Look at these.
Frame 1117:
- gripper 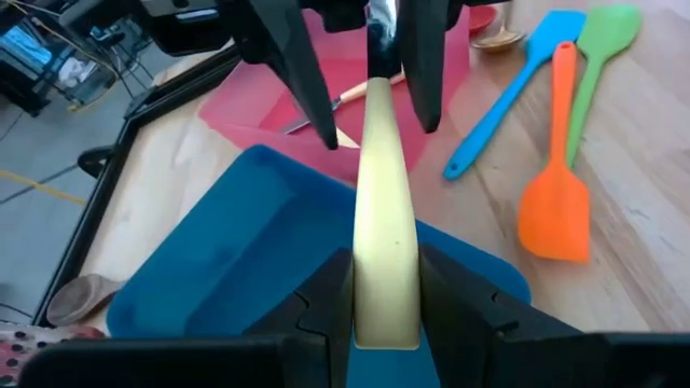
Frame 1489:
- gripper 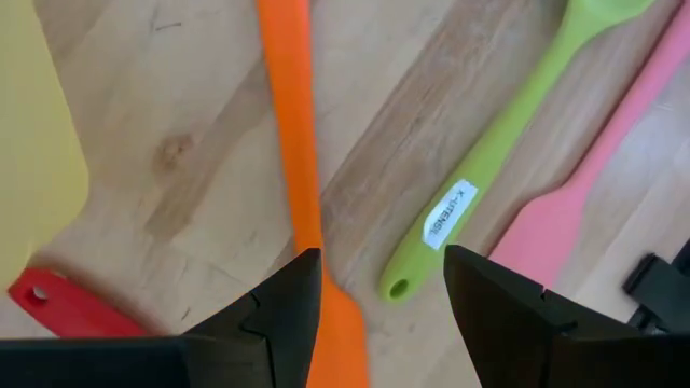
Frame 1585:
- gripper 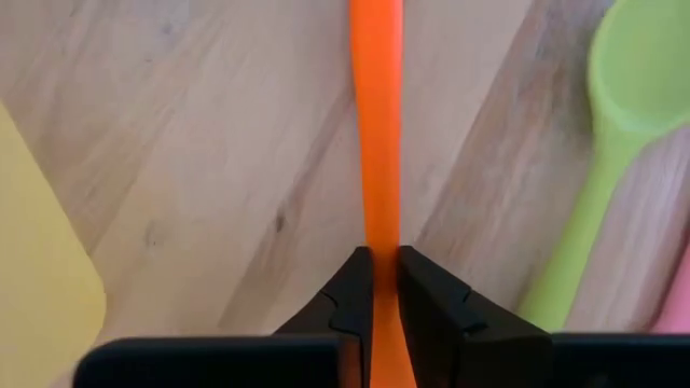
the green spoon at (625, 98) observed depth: 115 millimetres.
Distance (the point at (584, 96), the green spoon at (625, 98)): 13 millimetres.
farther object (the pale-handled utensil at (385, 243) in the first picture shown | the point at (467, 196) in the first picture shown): The point at (467, 196) in the first picture shown.
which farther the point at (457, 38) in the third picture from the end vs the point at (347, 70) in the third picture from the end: The point at (347, 70) in the third picture from the end.
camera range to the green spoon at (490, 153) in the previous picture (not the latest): 137 millimetres.
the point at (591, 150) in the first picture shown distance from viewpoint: 240 millimetres.
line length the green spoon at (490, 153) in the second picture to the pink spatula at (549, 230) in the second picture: 51 millimetres.
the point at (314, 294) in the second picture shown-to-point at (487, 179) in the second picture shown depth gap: 47 millimetres.
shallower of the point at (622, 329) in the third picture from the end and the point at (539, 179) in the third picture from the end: The point at (622, 329) in the third picture from the end.
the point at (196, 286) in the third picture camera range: 107 millimetres.
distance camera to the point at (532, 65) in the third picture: 124 millimetres.
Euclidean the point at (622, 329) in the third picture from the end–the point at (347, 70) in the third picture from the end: 359 millimetres.
